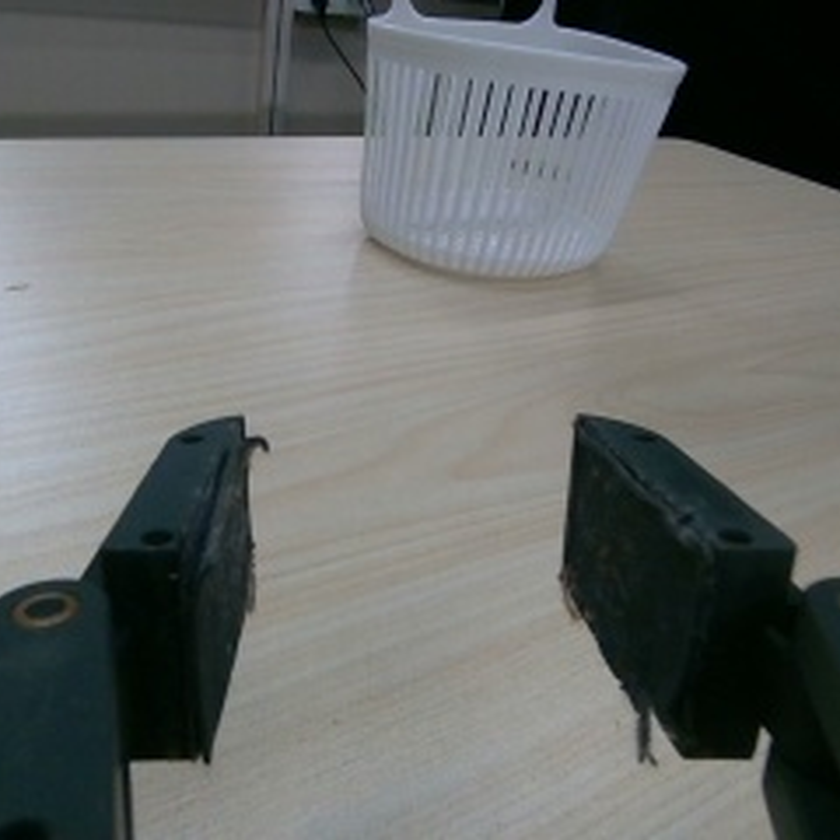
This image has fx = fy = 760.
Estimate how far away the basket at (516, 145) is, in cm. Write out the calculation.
Actual span ≈ 12.4 cm
Edges: (365, 138), (656, 138)
Span in pixels = 656 - 365 = 291 px
Distance from the camera = focal length · actual span / span in pixels = 760 · 12.4 / 291 = 32.4 cm
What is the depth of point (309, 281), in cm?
31.2
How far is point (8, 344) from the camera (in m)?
0.245
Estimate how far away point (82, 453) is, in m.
0.204
